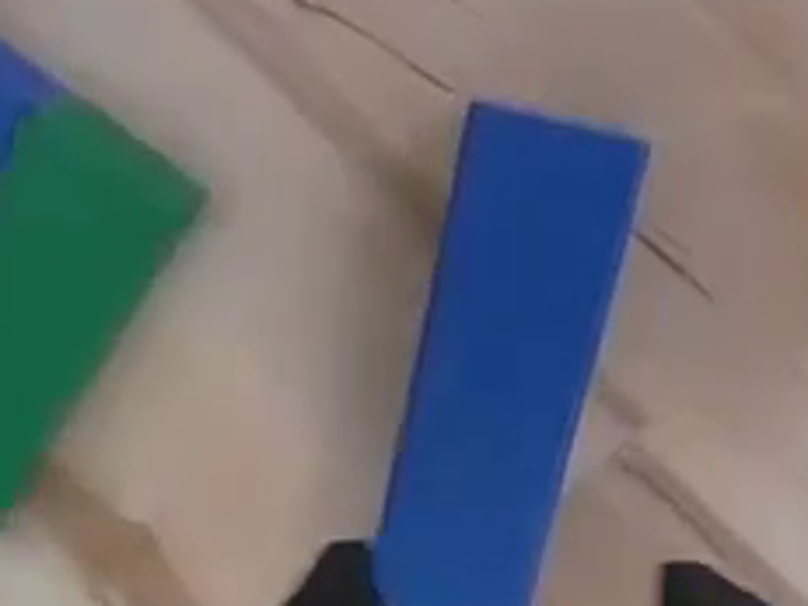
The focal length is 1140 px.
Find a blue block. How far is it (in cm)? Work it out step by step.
Pixel: (536, 236)
Edge pixels: (416, 354), (582, 396)
Size in pixels = sqrt((582 - 416)^2 + (396 - 354)^2) = 171 px
Real size ≈ 2.3 cm
Distance from the camera = focal length * real size / size in pixels = 1140 * 2.3 / 171 = 15.3 cm
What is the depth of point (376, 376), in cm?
17.3
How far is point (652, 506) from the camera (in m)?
0.17
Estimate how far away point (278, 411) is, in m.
0.18
